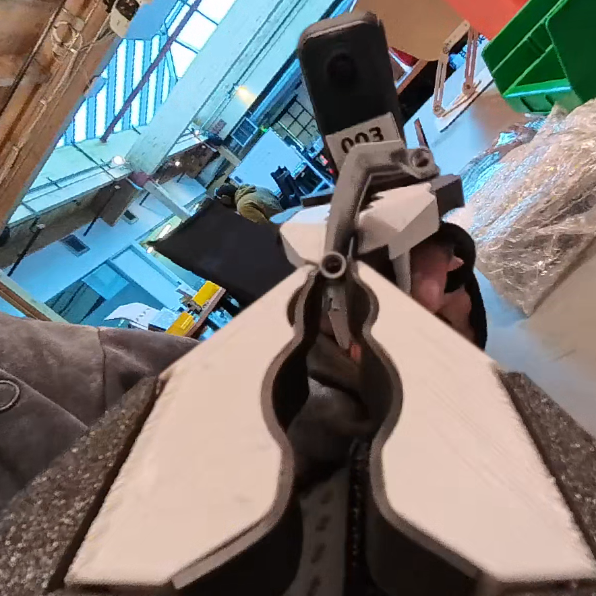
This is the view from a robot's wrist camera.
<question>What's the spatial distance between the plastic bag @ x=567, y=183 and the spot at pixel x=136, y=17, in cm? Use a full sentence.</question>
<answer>From the plastic bag @ x=567, y=183 to the spot at pixel x=136, y=17 it is 501.1 cm.</answer>
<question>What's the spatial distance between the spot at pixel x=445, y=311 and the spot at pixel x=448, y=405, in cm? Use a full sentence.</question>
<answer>From the spot at pixel x=445, y=311 to the spot at pixel x=448, y=405 it is 19.9 cm.</answer>
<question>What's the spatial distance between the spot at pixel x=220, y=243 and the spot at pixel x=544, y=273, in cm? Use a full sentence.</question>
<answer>From the spot at pixel x=220, y=243 to the spot at pixel x=544, y=273 it is 119.3 cm.</answer>
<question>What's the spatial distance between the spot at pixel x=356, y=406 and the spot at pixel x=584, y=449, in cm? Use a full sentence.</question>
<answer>From the spot at pixel x=356, y=406 to the spot at pixel x=584, y=449 it is 26.4 cm.</answer>
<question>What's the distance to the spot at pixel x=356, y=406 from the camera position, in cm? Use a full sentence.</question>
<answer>Measured from the camera, the spot at pixel x=356, y=406 is 33.6 cm away.</answer>
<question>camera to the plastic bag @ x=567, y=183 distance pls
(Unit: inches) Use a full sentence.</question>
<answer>The plastic bag @ x=567, y=183 lies at roughly 12.5 in from the camera.</answer>
